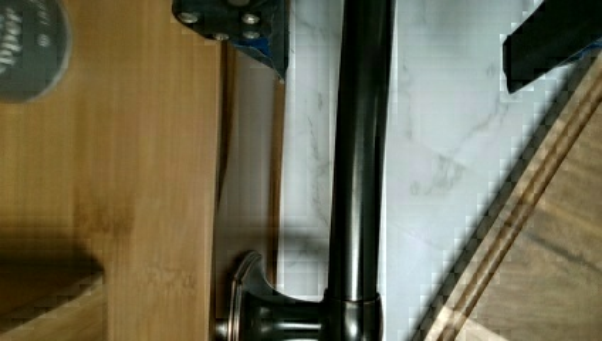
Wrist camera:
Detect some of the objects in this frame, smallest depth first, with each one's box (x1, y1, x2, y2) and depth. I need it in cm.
1. gray round disc: [0, 0, 71, 102]; 12.7 cm
2. light wooden panel: [0, 0, 221, 341]; 14.4 cm
3. black metal handle: [216, 0, 395, 341]; 18.1 cm
4. light wooden panel: [415, 57, 602, 340]; 23.6 cm
5. brown wooden board: [415, 58, 602, 340]; 23.9 cm

